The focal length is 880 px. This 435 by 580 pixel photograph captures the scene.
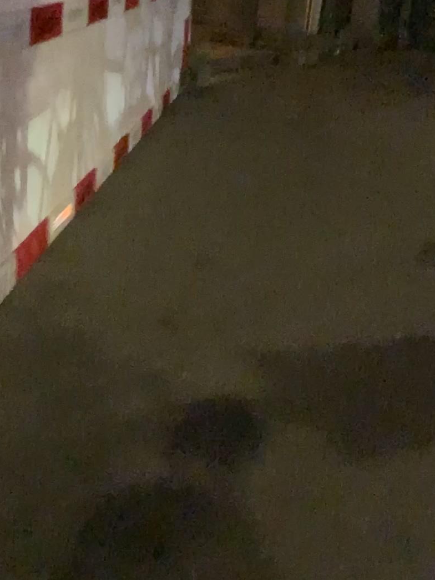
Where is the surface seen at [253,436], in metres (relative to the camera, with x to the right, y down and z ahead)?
(0.11, 0.45, 2.74)

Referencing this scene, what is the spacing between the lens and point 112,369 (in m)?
3.05

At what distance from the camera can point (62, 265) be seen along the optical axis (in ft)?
12.7

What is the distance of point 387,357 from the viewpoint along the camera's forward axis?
11.0 feet

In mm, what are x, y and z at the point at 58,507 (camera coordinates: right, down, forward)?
(-417, 567, 2331)

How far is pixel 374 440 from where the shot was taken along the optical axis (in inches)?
110

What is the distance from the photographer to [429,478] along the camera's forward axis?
263 cm

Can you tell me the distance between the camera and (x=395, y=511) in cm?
246

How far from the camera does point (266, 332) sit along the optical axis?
11.3 ft

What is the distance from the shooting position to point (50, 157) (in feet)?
13.5

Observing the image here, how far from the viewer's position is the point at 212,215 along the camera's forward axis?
469 centimetres

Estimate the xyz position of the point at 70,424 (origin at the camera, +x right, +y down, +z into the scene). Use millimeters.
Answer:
(-448, 408, 2704)
